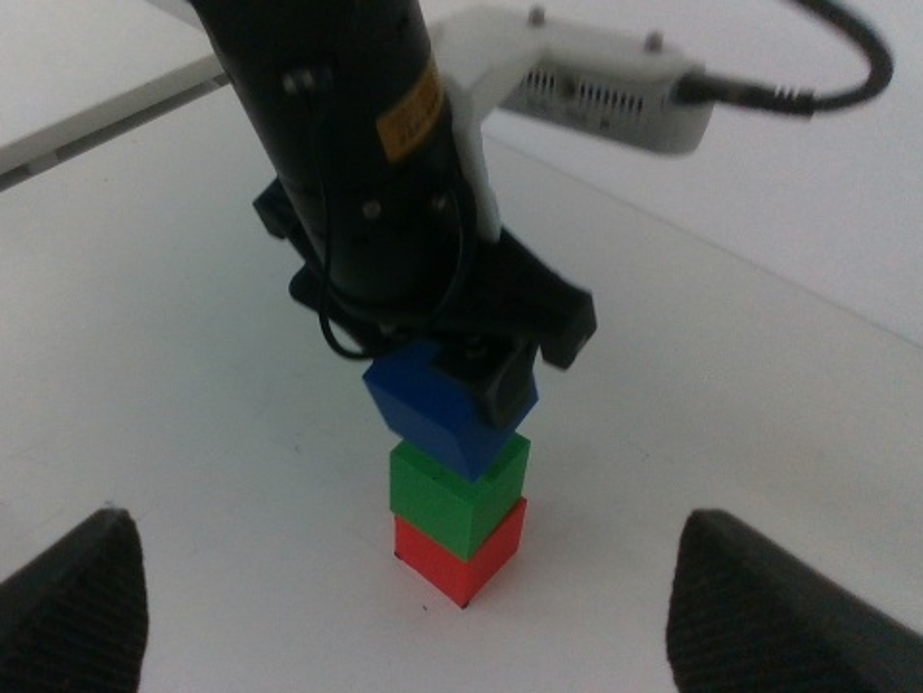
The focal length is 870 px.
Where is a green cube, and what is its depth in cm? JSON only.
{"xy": [452, 509], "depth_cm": 41.1}
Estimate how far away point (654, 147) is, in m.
0.293
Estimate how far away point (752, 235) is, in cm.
62.9
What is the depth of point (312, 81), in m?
0.210
